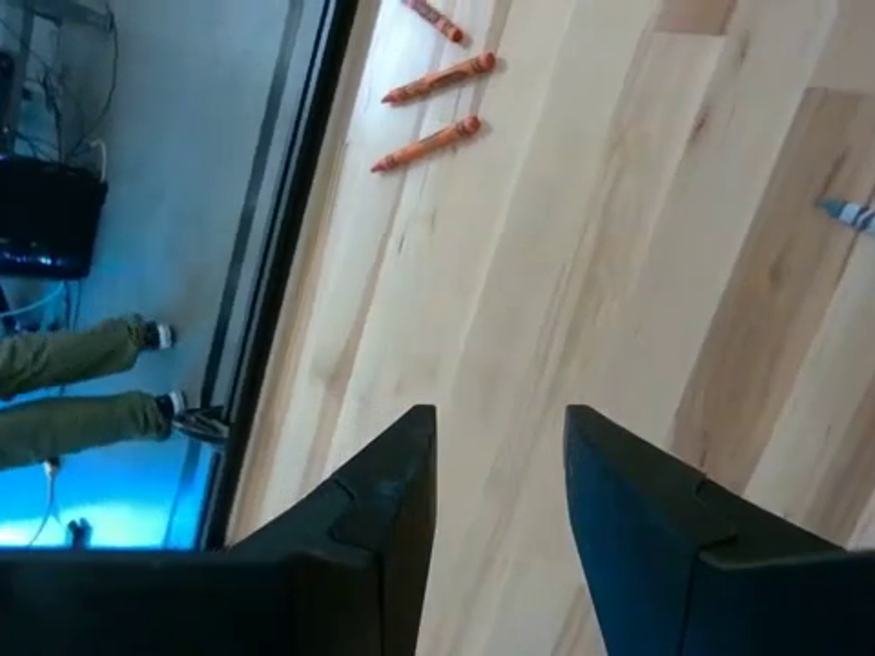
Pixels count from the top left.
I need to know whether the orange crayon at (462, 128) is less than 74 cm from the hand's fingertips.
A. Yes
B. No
A
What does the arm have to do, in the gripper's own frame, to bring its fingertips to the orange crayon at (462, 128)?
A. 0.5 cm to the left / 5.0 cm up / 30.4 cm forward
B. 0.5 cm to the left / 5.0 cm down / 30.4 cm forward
A
